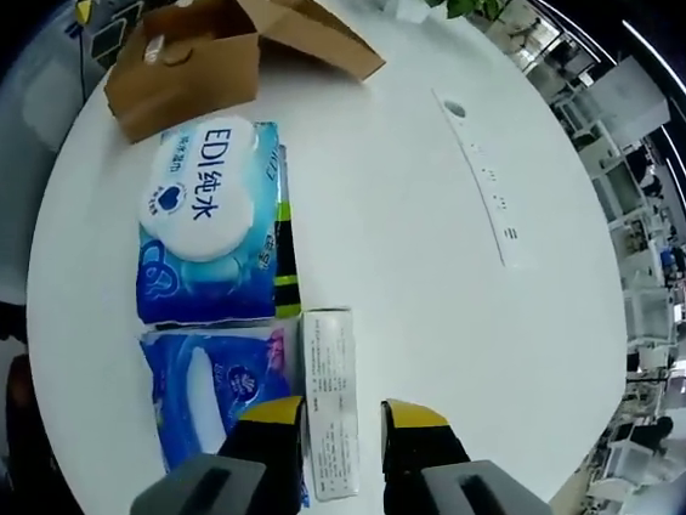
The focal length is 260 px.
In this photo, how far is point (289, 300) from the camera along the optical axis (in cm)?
18.4

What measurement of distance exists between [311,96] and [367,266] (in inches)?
8.31

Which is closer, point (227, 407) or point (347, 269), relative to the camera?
point (227, 407)

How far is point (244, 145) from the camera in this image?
14.7 cm

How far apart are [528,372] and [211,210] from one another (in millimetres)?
350

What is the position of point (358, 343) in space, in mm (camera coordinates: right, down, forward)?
(12, 66, 191)

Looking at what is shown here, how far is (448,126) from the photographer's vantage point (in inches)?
11.94

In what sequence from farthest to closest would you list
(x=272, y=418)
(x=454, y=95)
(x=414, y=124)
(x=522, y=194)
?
(x=454, y=95)
(x=522, y=194)
(x=414, y=124)
(x=272, y=418)

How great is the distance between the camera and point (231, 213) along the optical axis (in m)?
0.13

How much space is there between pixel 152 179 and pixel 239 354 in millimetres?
119

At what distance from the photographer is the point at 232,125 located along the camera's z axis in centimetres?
15.1

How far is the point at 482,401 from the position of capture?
20.1 cm

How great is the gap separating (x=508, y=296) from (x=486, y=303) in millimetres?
40

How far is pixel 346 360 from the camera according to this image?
0.13 m

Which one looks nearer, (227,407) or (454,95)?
(227,407)

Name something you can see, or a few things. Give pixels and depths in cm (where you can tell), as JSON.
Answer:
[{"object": "blue wipes pack", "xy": [208, 224], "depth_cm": 12.2}, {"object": "box", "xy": [203, 47]}, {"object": "small white carton", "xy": [330, 394], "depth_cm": 11.9}, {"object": "thin white strip", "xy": [481, 176], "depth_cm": 28.7}]

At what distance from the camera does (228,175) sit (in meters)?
0.14

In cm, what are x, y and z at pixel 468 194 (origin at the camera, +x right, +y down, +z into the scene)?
(14.5, -7.6, 26.9)
